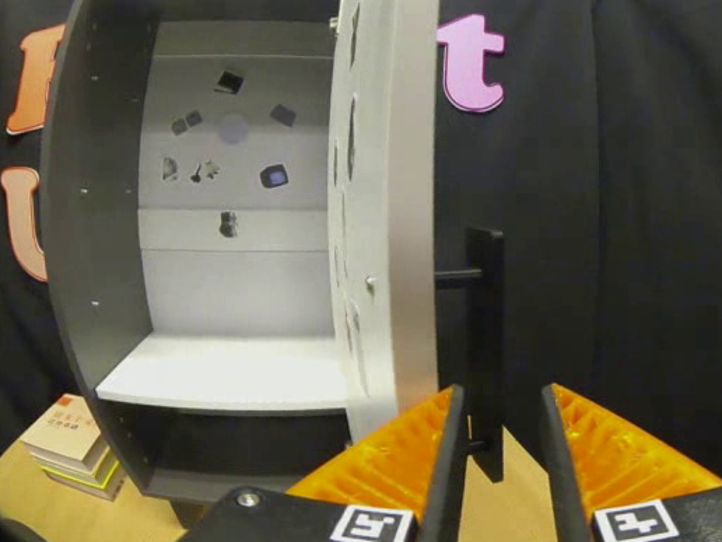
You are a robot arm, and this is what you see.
> Please tell me the depth of the white shelf seen at (228, 374) as seen from the camera.
approx. 59.0 centimeters
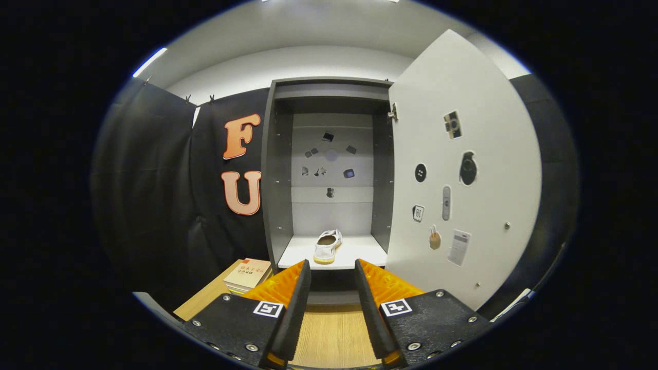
> Please tell me the depth of the white shoe seen at (327, 245) as seen from the camera.
approx. 47.4 centimeters
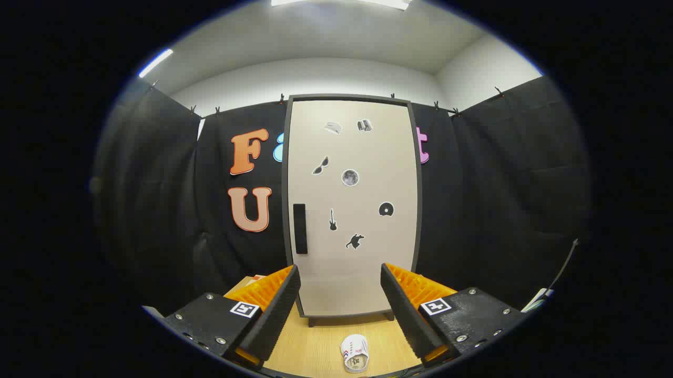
> Please tell me the depth of the cabinet seen at (351, 209) as seen from the camera.
approx. 43.8 centimeters
